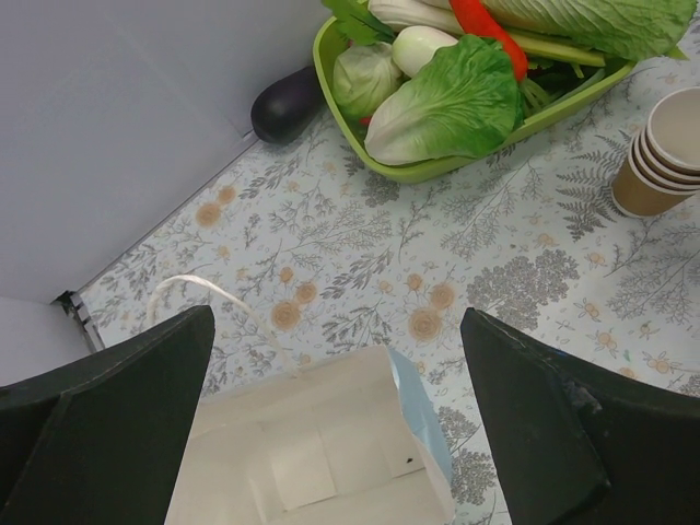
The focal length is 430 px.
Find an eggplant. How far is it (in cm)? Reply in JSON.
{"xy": [286, 108], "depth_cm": 58.7}
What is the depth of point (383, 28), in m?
0.50
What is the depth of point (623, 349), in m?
0.47
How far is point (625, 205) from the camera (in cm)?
49.1
